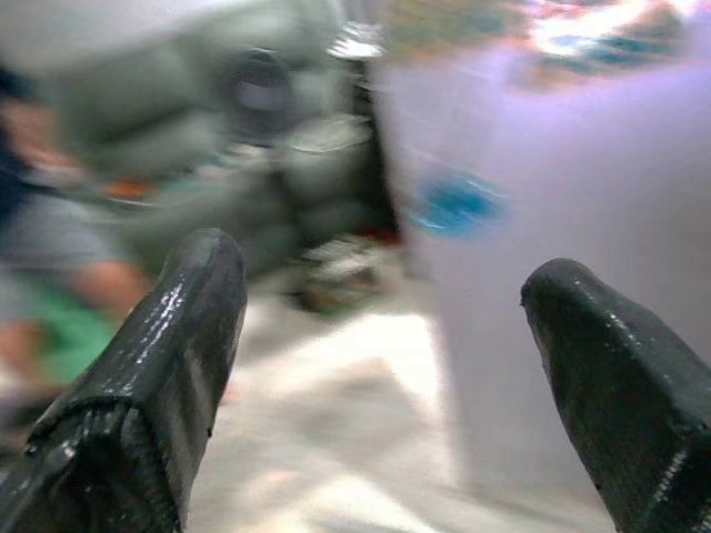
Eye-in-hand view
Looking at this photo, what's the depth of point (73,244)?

93.0 centimeters

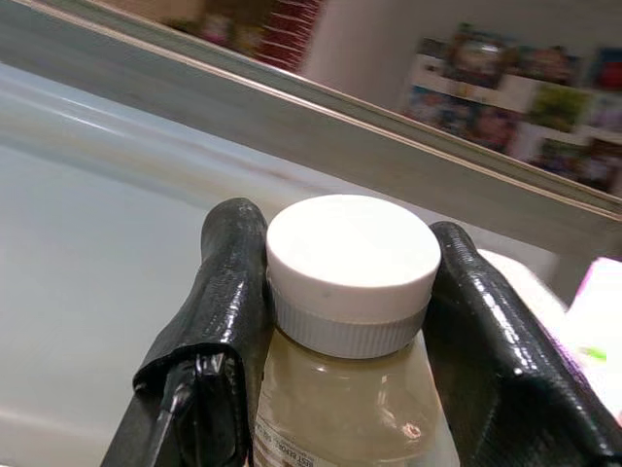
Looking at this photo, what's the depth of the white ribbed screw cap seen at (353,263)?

7.0 centimeters

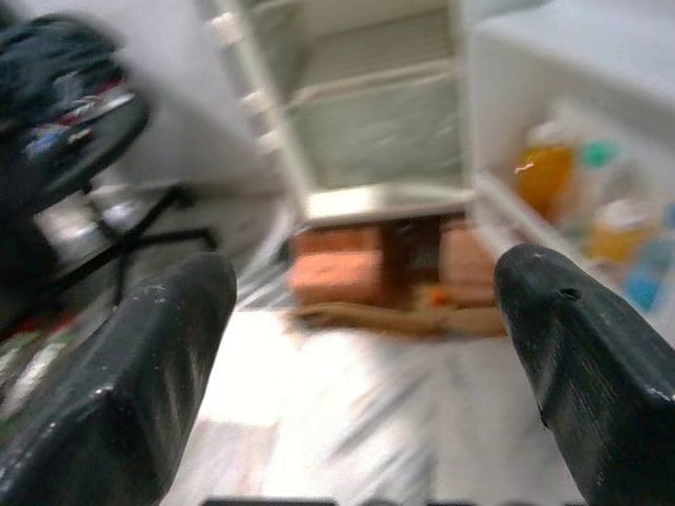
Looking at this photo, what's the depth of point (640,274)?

41.8 centimeters

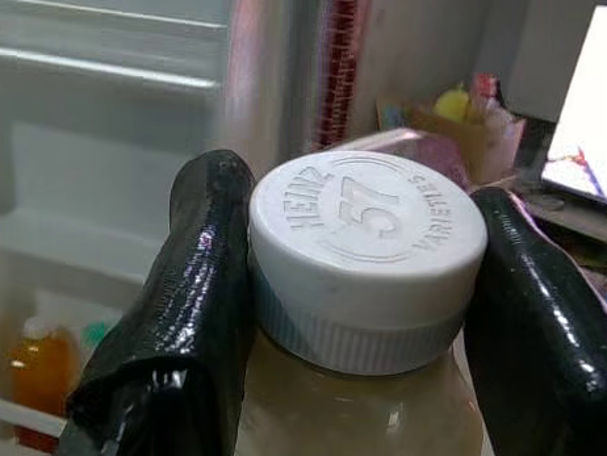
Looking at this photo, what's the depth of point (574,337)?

6.2 centimeters

